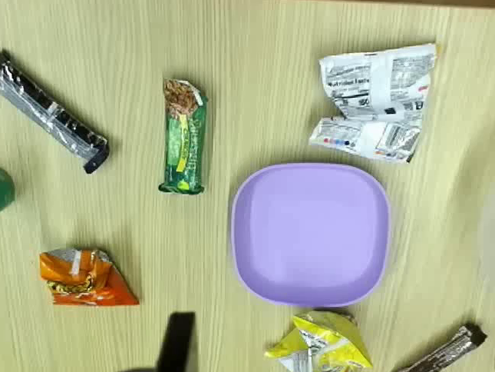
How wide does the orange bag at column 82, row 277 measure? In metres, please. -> About 0.098 metres, judging by the image.
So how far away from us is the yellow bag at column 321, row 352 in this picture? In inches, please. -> Around 26.9 inches.
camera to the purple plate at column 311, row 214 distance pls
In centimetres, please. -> Its depth is about 67.3 centimetres.
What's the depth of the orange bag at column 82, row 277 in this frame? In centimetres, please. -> The orange bag at column 82, row 277 sits about 70.1 centimetres away.
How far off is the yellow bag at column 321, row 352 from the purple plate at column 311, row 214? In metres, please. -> 0.168 metres
